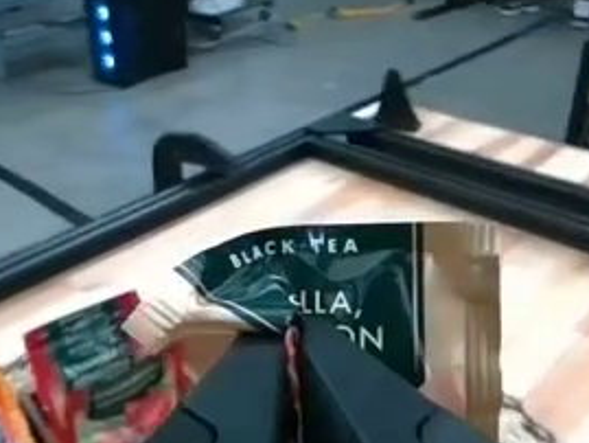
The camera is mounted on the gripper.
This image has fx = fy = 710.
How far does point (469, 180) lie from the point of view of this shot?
The camera is 26.0 inches from point (469, 180).
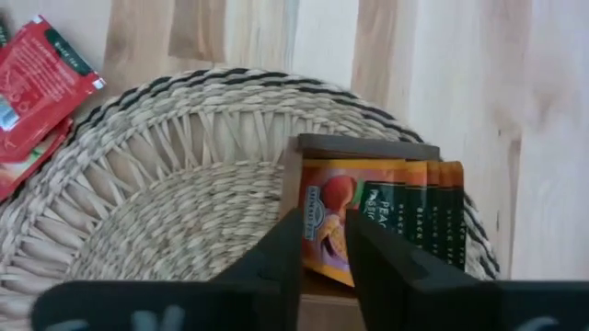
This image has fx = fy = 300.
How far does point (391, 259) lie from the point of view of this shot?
The camera is 2.7 inches from point (391, 259).
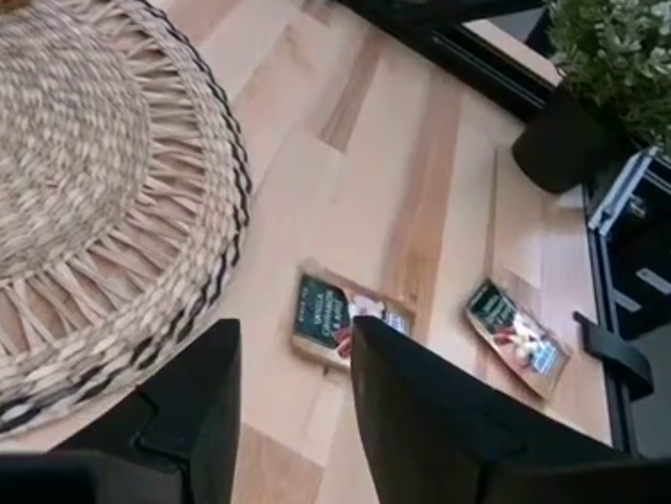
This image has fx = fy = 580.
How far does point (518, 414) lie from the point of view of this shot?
The camera is 2.8 inches from point (518, 414).
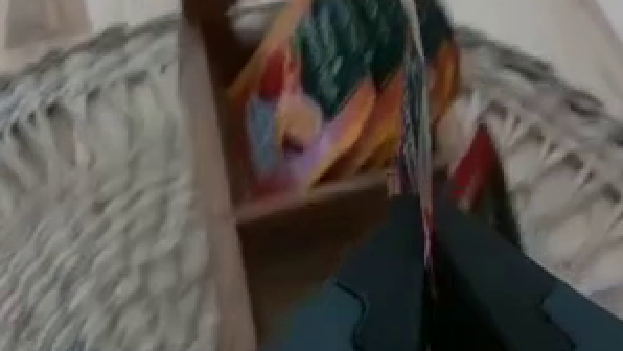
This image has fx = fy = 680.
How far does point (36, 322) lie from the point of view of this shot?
The camera is 9.6 inches from point (36, 322).
